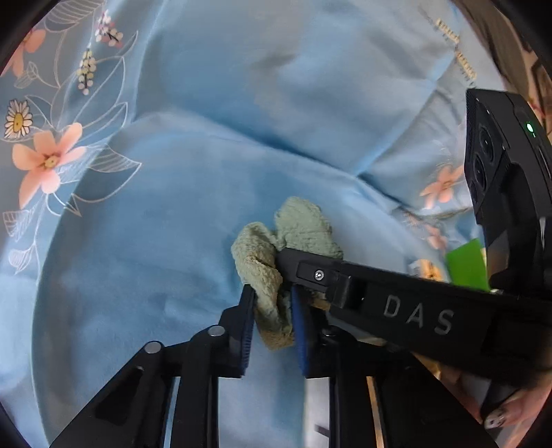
* **the blue floral sheet at (155, 224) depth value:** 12.8 cm
* **the spot at (95, 244) distance from lens:** 10.2 cm
* **estimated depth of the sage-green fuzzy scrunchie at (303, 224):** 12.8 cm
* **Distance (the blue floral sheet at (155, 224), the sage-green fuzzy scrunchie at (303, 224)):** 9.8 cm
